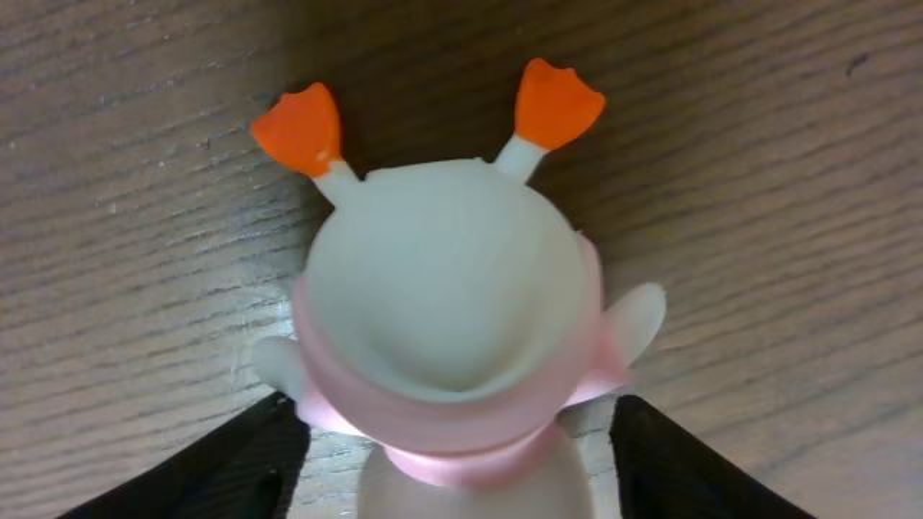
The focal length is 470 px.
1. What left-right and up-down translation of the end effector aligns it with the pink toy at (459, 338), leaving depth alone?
Right by 0.0 in, up by 1.2 in
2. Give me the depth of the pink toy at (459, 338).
2.7 in
